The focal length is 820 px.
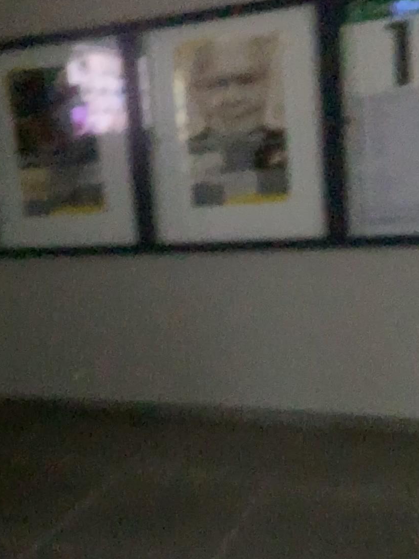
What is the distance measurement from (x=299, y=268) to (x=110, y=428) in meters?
1.26

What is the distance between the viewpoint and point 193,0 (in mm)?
3796

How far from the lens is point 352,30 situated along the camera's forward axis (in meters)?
3.57

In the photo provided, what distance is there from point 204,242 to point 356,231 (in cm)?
74

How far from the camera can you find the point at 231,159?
3894 mm

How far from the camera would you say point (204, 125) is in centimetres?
391

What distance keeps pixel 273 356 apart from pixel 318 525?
114 centimetres

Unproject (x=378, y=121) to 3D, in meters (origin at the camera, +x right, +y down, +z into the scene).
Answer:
(0.74, -0.69, 3.61)

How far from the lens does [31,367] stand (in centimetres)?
452

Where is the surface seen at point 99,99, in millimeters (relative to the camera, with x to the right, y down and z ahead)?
(-551, -900, 4051)

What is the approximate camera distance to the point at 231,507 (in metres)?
3.19

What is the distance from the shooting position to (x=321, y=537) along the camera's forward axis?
2.92 m

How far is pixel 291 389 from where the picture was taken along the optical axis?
4005mm

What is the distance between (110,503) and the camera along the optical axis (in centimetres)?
328

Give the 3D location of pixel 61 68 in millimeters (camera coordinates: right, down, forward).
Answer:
(-747, -1061, 4081)
